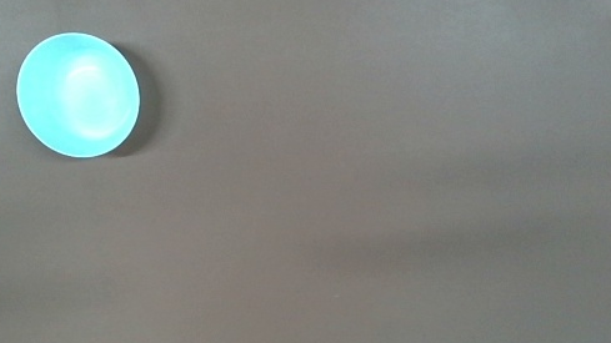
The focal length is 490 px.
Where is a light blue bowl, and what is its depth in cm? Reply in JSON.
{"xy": [75, 81], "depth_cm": 50.5}
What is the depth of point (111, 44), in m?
0.499
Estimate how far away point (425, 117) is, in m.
0.518
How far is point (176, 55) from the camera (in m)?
0.502
